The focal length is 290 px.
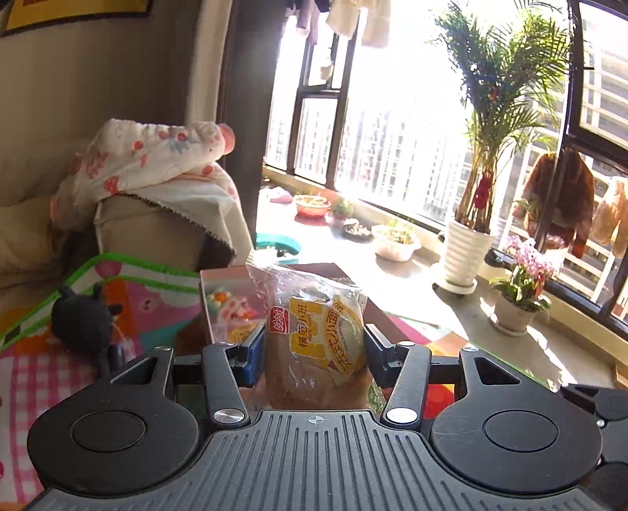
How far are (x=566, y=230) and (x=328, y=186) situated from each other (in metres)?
2.24

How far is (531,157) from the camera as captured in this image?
58.77 inches

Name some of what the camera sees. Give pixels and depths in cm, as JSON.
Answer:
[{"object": "yellow label", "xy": [314, 338], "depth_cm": 12.2}]

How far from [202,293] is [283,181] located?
317.7cm

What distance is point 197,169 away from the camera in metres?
0.52

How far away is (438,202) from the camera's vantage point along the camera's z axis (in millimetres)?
2194

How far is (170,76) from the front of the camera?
0.75 meters

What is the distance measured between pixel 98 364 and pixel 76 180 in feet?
1.17

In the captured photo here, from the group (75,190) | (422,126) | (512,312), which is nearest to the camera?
(75,190)

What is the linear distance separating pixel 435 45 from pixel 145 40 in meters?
1.84

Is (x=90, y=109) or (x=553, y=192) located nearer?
(x=90, y=109)

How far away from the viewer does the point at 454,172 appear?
202.0 cm

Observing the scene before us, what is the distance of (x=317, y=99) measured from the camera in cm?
282.4

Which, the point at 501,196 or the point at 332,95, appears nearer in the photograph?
the point at 501,196

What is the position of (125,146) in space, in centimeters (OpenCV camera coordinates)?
(-34.1, -20.4, 42.2)

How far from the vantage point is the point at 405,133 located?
224.9 centimetres

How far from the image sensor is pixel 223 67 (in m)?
0.68

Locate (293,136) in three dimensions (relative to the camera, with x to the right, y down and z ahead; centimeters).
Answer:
(-24.7, -144.0, 323.2)
